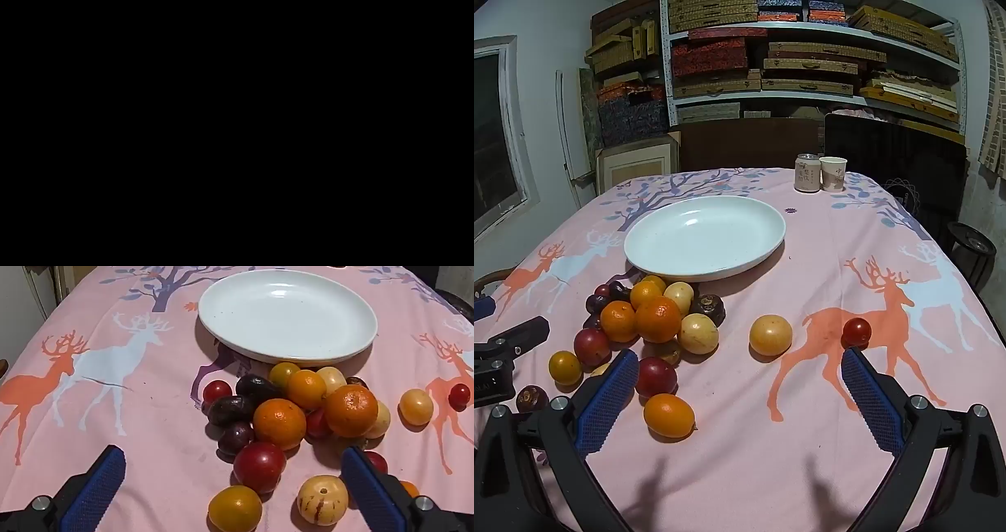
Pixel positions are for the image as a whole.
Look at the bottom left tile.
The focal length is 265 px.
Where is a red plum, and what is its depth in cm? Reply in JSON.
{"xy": [260, 466], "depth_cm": 18.3}
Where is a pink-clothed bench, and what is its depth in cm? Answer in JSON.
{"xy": [132, 435], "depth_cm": 23.9}
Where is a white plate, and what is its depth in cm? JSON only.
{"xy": [287, 315], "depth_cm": 38.9}
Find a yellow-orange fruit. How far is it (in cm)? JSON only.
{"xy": [234, 509], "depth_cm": 16.0}
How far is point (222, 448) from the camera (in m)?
0.220
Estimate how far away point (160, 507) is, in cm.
18.6
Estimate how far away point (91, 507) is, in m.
0.070
